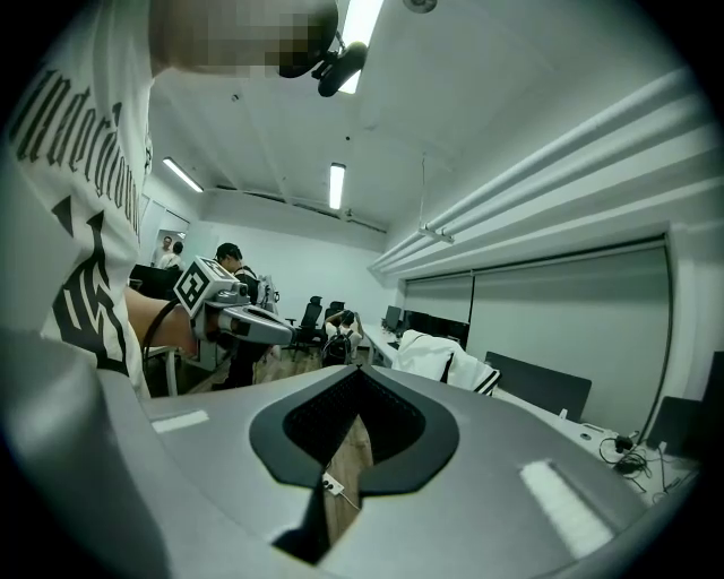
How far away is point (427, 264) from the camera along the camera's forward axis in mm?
2452

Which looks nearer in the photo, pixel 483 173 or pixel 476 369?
pixel 476 369

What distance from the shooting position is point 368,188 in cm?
282.5

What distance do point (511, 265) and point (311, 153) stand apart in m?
2.955

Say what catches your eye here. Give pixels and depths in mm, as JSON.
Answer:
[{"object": "jacket", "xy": [436, 356], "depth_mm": 437}]

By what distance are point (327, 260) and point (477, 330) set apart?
126.39 inches

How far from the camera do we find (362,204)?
3.387 m

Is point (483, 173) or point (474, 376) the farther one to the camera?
point (483, 173)

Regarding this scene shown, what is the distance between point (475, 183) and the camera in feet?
4.671

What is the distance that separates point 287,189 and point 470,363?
4.080 meters

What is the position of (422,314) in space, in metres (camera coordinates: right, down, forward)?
(0.741, 0.357, 2.052)

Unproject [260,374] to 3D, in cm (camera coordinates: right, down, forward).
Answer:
(-140.6, 121.9, 199.6)

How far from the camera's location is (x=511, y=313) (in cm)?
120.2

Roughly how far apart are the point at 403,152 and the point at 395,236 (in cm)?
181.1

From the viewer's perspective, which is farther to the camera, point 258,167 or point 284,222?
point 284,222

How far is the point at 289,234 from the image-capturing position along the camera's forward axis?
3.682m

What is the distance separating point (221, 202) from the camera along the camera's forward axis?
10.848 ft

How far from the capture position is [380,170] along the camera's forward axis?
7.591 feet
